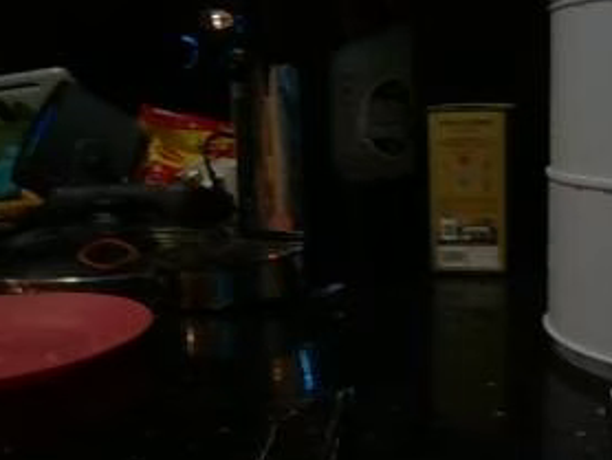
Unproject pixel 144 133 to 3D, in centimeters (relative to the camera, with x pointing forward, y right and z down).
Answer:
(111.1, -19.2, -11.5)

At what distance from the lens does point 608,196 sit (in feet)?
1.51

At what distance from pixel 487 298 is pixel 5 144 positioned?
3.002 ft

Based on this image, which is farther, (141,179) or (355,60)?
(141,179)

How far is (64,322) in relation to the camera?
649 mm

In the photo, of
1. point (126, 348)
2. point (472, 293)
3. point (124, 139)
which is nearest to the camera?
point (126, 348)

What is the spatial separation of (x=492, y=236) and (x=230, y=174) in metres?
0.35

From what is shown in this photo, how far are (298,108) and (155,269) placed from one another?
184 millimetres

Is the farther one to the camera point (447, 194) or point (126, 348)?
point (447, 194)

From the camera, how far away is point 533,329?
0.58 m

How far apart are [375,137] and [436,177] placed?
0.217 ft

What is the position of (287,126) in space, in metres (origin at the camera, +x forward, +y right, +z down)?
(0.735, -0.014, -0.083)

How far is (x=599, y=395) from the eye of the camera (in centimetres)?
45.2

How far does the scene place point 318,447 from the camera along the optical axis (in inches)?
3.53

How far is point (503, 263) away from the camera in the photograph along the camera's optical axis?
29.82 inches

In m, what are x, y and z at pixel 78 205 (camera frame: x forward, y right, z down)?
(0.946, -0.230, -0.024)

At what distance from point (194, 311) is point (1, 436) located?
25.3 cm

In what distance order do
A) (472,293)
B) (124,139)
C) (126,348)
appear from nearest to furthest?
(126,348), (472,293), (124,139)

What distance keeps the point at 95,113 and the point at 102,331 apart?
51.9cm

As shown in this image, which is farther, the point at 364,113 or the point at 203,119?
the point at 203,119

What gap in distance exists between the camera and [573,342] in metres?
0.50

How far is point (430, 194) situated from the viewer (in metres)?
0.77

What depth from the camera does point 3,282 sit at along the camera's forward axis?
0.79 meters
